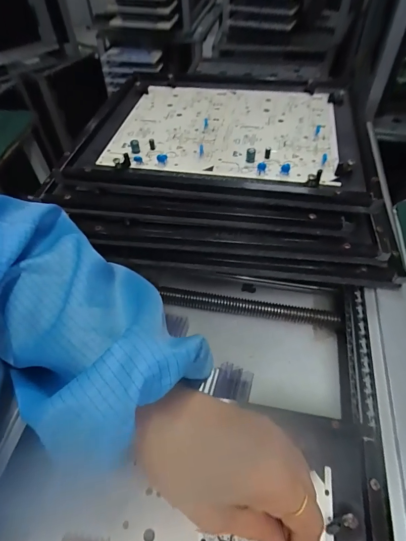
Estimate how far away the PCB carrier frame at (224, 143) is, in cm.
40.3
